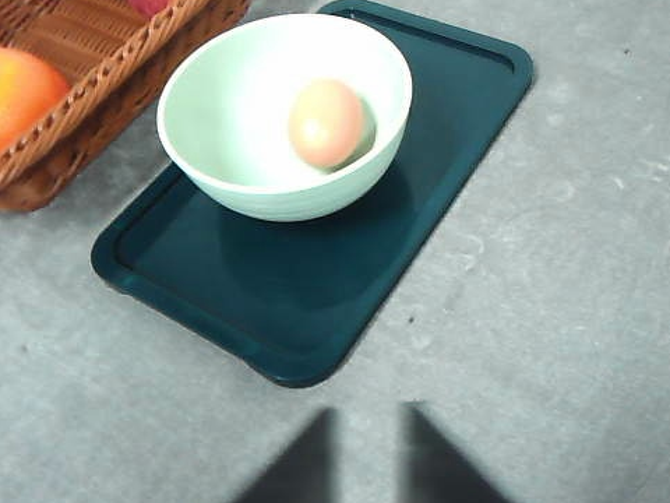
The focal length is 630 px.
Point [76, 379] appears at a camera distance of 33.0 cm.
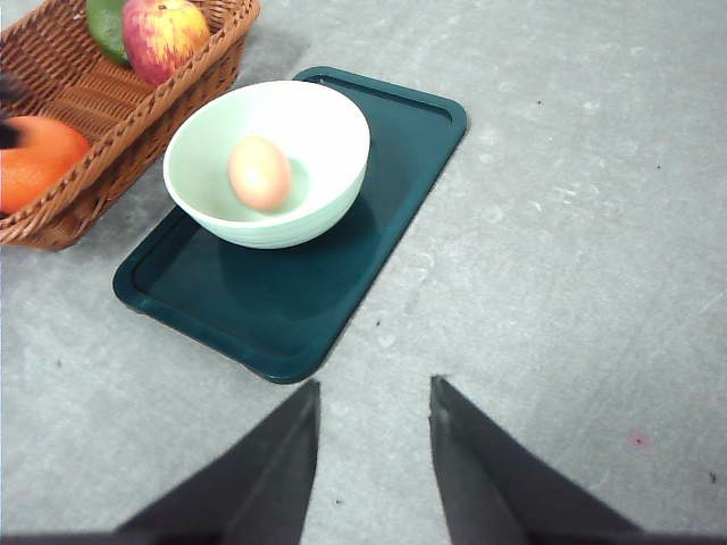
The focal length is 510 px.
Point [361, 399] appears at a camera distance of 30.2 cm.
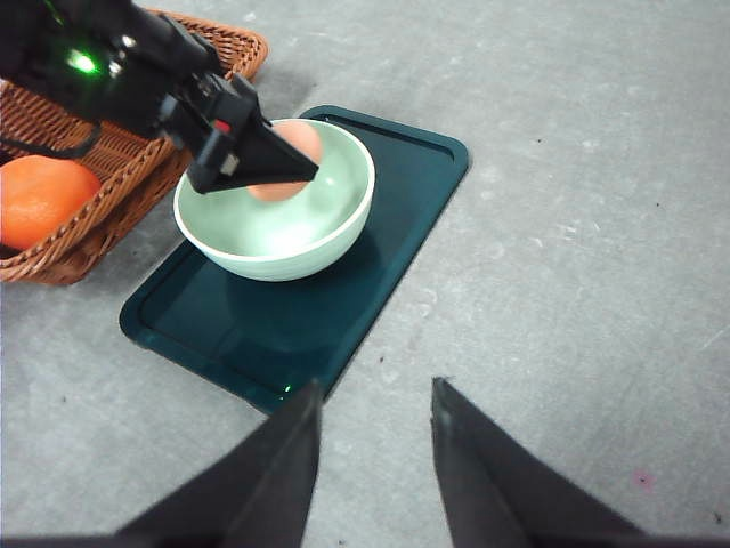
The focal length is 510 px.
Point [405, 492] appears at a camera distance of 28.4 cm.
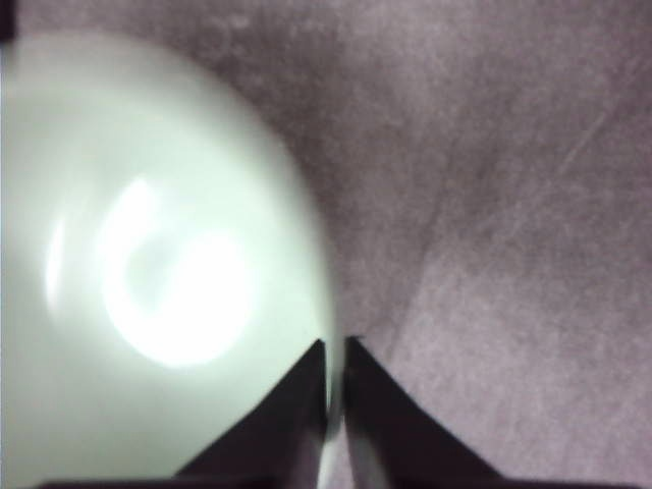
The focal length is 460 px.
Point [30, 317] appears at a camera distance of 15.6 cm.
